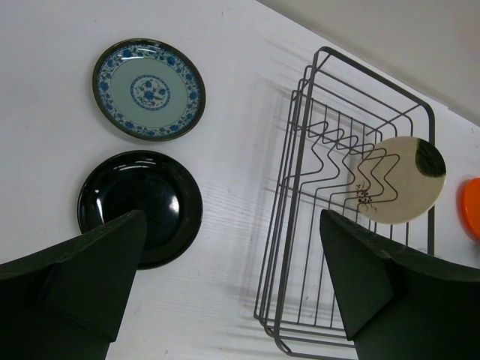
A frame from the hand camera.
With pixel x increasing to the right, is the black plate seen at [147, 181]'s x-coordinate minus the image centre's x negative or positive?
negative
Which side of centre would the rack seen at [346, 108] appear on in a copy of this photo wrongly mirrored left-to-right twice, right or left?
right
To move the rack seen at [346, 108] off the picture by the shortest route, should it be slid left or right?
right
